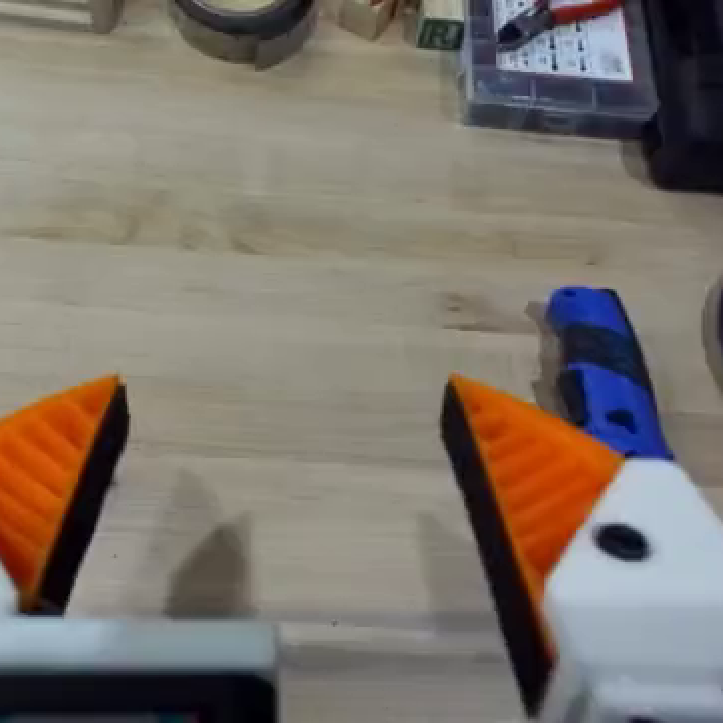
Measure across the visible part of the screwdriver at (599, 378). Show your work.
Physical size ≈ 4.8 cm
Edges: (560, 390), (644, 365)
Size in the image = √((644 − 560)² + (390 − 365)²) = 88 px
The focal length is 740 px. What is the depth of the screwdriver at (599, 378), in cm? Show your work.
Depth = focal length × physical size ÷ size in the image = 740 × 4.8 ÷ 88 = 40.4 cm
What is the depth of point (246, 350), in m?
0.456
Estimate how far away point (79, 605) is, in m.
0.395
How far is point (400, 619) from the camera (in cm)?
39.9
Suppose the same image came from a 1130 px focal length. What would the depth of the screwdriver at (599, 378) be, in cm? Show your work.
Depth = focal length × physical size ÷ size in the image = 1130 × 4.8 ÷ 88 = 61.6 cm
